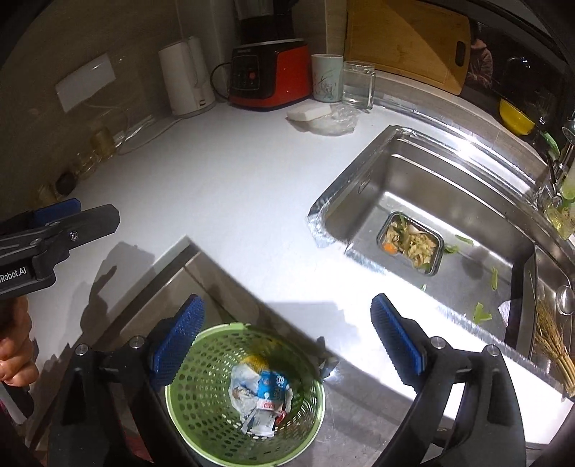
Where along the depth axis is the bench near (223,187), counting from the camera, in inches? Don't use digits.
thirteen inches
Is distance camera to pixel (111,331) smaller than 20 inches? Reply YES or NO.
YES
what's the gap in depth from pixel (179,360) to pixel (300,268)
(Unit: inches) Don't use digits.
six inches
Quick one: depth of pixel (340,49), in inches? Don't use digits.
twenty inches
Tell me how far it is between the bench near (223,187) and pixel (340,49). (Unit: inches) Don't use digits.
twenty-five inches
Need the farther of pixel (428,329) and pixel (309,132) from the camera.
pixel (309,132)
In three-dimensional space, how far apart are pixel (309,132) and pixel (179,360), in inches? Don't use digits.
seventeen inches
I want to know how far pixel (364,58) is from the camera. (Unit: inches) Don't use digits.
twenty inches
